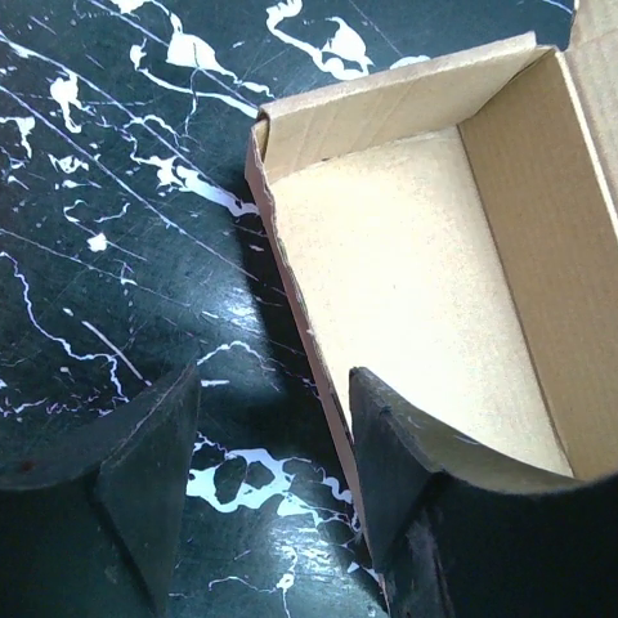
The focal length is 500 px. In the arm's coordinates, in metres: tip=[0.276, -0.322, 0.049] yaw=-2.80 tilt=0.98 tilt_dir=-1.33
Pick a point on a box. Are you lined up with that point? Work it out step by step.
Box: pixel (475, 213)
Where the gripper would land, going straight down: (257, 376)
Error right in the picture: about 0.086 m
Error up in the picture: about 0.066 m
Picture right, in the arm's axes = (cos(yaw), sin(yaw)) = (cos(-2.80), sin(-2.80)) = (-0.942, -0.335)
Picture up, in the arm's axes = (-sin(yaw), cos(yaw)) = (0.335, -0.942)
Move = error right * picture right + error up * picture up = 0.086 * (-0.942, -0.335) + 0.066 * (0.335, -0.942) = (-0.059, -0.091) m
Goal = tip + move = (0.276, -0.322) + (-0.059, -0.091) = (0.217, -0.413) m
Distance to move = sqrt((-0.059)^2 + (-0.091)^2) = 0.108 m
Lined up (within 0.02 m)? 0.108 >= 0.02, so no
